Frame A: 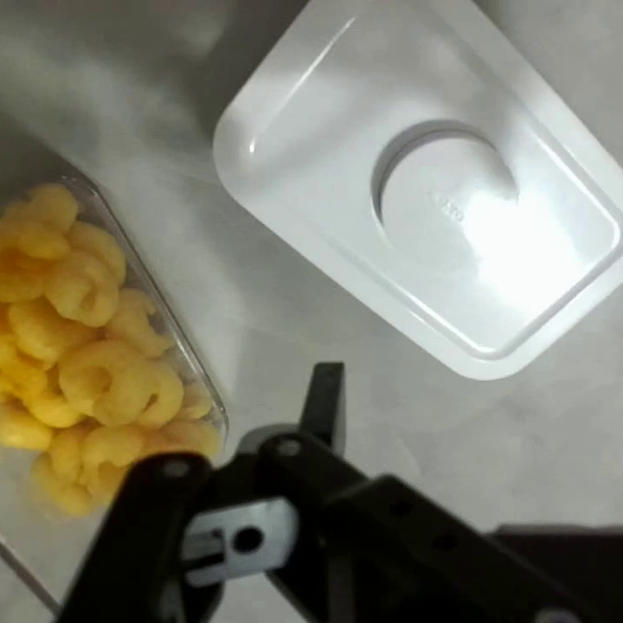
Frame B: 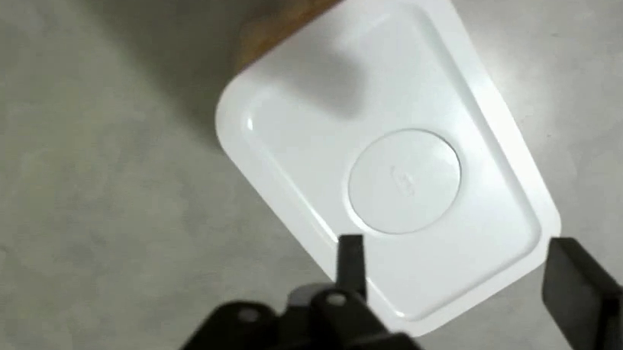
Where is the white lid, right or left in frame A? right
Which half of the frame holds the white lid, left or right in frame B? right
